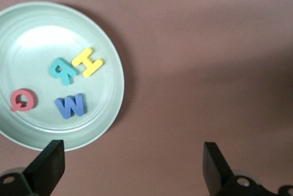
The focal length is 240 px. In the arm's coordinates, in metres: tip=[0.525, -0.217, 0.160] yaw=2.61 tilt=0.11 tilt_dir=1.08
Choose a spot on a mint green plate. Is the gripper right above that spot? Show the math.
Mint green plate: pixel (1, 37)
Spot straight below the gripper: (141, 84)
Gap right in the image ≈ -0.178 m
Gap up in the image ≈ 0.072 m
Image right, in the arm's axes = (cos(yaw), sin(yaw)) = (cos(2.61), sin(2.61)) = (-0.862, 0.507)
Image up, in the arm's axes = (-sin(yaw), cos(yaw)) = (-0.507, -0.862)
Move = gap right · image right + gap up · image up = -0.178 · (-0.862, 0.507) + 0.072 · (-0.507, -0.862) = (0.117, -0.152) m
Goal = tip + move = (0.525, -0.217) + (0.117, -0.152) = (0.642, -0.369) m
Distance to move = √(0.117² + (-0.152)²) = 0.192 m
Lined up (within 0.02 m)? 0.192 ≥ 0.02, so no
